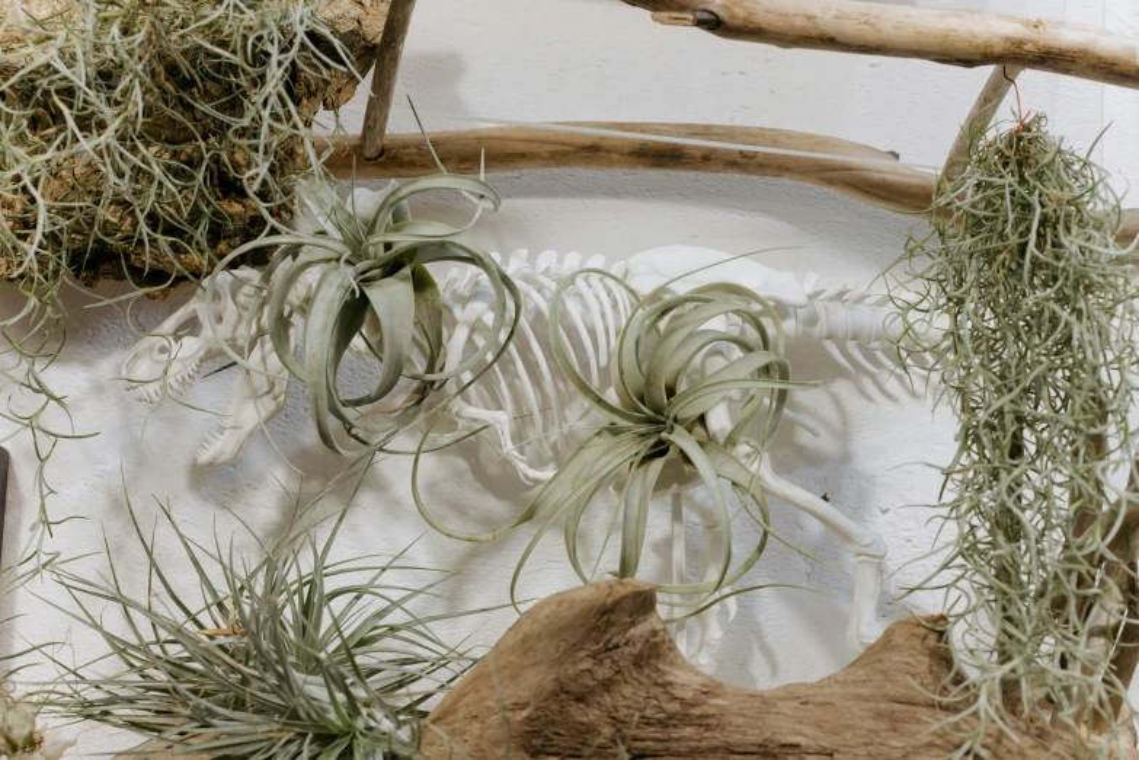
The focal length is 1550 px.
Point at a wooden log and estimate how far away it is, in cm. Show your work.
Pixel: (681, 708)
Edges: (458, 686), (1069, 756)
Apparent span = √((1069 - 458)² + (756 - 686)²) = 615 px
True span ≈ 35.7 cm
Depth = focal length × true span / apparent span = 1550 × 35.7 / 615 = 90.0 cm
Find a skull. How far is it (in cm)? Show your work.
Pixel: (184, 344)
Edges: (130, 392), (243, 286)
Apparent span = √((243 - 130)² + (392 - 286)²) = 155 px
True span ≈ 10.9 cm
Depth = focal length × true span / apparent span = 1550 × 10.9 / 155 = 109.0 cm
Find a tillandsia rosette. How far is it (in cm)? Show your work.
Pixel: (261, 654)
Edges: (56, 663), (474, 658)
Apparent span = √((474 - 56)² + (663 - 658)²) = 418 px
True span ≈ 26.4 cm
Depth = focal length × true span / apparent span = 1550 × 26.4 / 418 = 97.9 cm
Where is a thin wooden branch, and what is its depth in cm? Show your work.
Pixel: (649, 157)
Edges: (339, 144), (933, 179)
Apparent span = √((933 - 339)² + (179 - 144)²) = 595 px
True span ≈ 44.3 cm
Depth = focal length × true span / apparent span = 1550 × 44.3 / 595 = 115.4 cm
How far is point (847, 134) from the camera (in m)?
1.20
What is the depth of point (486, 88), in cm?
119.9
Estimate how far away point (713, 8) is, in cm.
101.6
